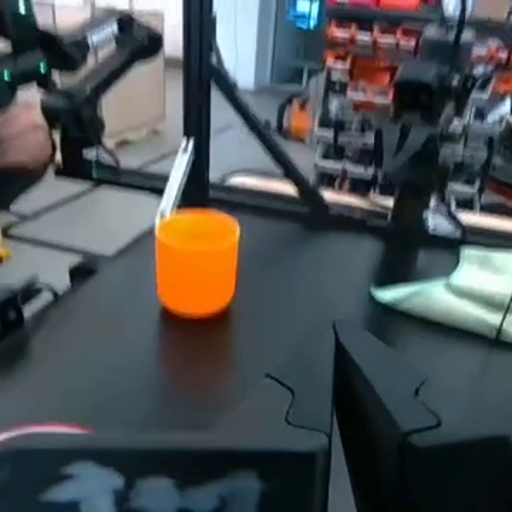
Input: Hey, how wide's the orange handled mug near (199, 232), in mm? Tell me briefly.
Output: 80 mm, roughly.
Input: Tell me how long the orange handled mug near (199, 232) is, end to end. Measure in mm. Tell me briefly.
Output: It's about 121 mm long.
